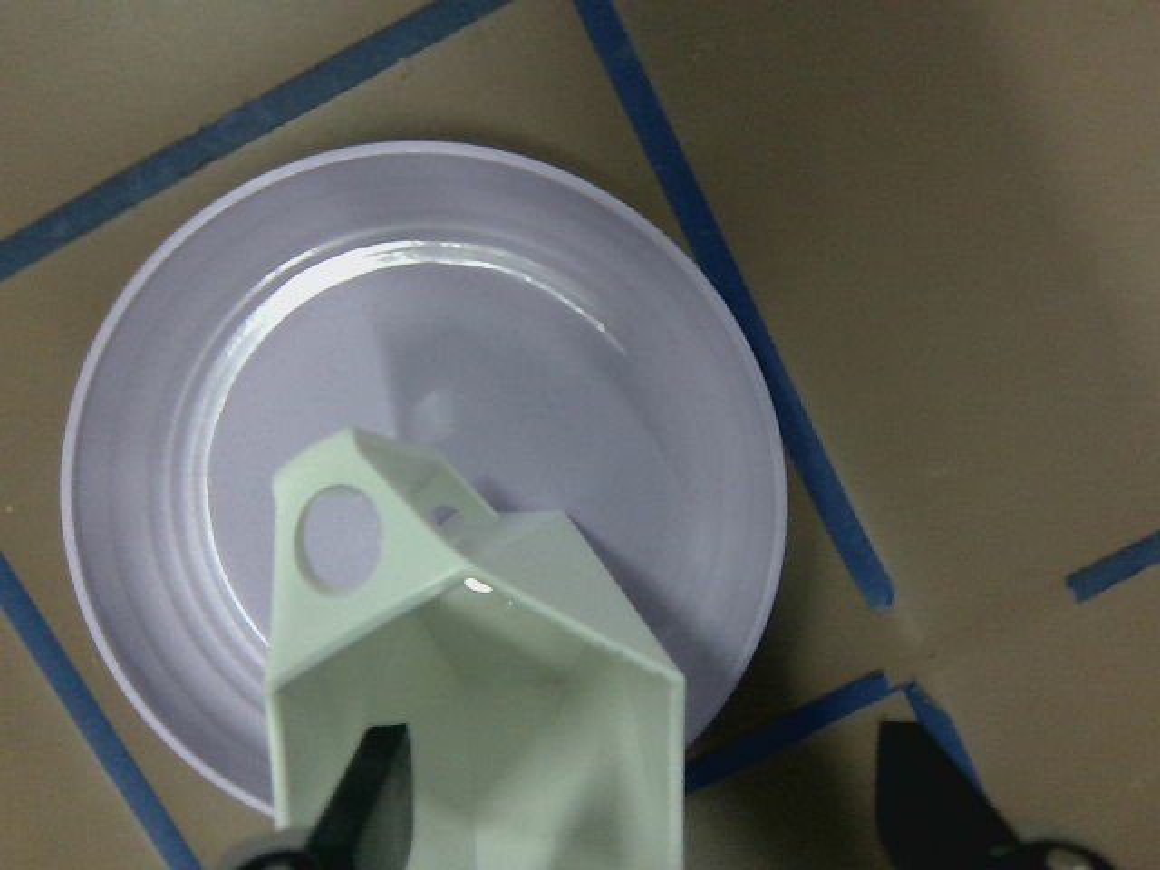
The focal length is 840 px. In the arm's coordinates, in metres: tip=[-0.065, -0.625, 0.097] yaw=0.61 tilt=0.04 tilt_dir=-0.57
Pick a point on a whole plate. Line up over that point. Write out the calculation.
Whole plate: at (461, 299)
Going straight down, the gripper lands at: (636, 666)
Gap right in the picture ≈ -0.046 m
Gap up in the picture ≈ 0.086 m
Picture right, in the arm's axes = (cos(yaw), sin(yaw)) = (cos(0.61), sin(0.61)) = (0.820, 0.573)
Picture up, in the arm's axes = (-sin(yaw), cos(yaw)) = (-0.573, 0.820)
Move = gap right × picture right + gap up × picture up = -0.046 × (0.820, 0.573) + 0.086 × (-0.573, 0.820) = (-0.087, 0.044) m
Target = tip + move = (-0.065, -0.625) + (-0.087, 0.044) = (-0.152, -0.581) m
Length of the move = √((-0.087)² + 0.044²) = 0.097 m
Lined up before moving (within 0.02 m)? 0.097 ≥ 0.02, so no
